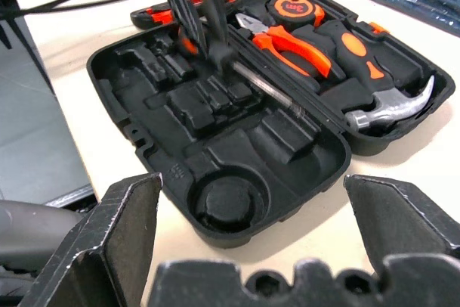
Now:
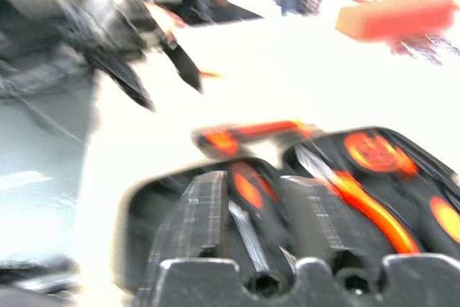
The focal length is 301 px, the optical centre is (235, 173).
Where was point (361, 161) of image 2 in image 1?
[285, 14]
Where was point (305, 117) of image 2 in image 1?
out of view
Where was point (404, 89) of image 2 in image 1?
out of view
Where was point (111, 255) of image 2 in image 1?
[91, 118]
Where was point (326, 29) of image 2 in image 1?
out of view
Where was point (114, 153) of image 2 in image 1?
[55, 43]
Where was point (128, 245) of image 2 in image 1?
[108, 99]
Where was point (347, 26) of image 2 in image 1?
out of view
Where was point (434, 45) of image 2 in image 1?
out of view
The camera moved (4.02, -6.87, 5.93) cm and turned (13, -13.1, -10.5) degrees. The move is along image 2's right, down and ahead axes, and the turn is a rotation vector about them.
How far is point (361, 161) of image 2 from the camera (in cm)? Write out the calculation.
Same point in image 1: (285, 14)
Lens distortion: small
Corrected for the turn = (285, 14) rotated by (-13, 13.1, 10.5) degrees = (374, 102)
Shift in y = 102 − 161 = -59 px
Pixels from centre = 102 − 173 = -71 px
Depth = (focal length × move down − pixels from centre × move ahead) / shift = (301 × (-6.87) − (-71) × 5.93) / (-59) = (-2067.87 − (-421.03)) / (-59) = -1646.84 / (-59) = 27.9 cm
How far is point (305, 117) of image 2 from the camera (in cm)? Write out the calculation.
Same point in image 1: out of view, so can't triangulate
Estimated depth ≈ 37.8 cm
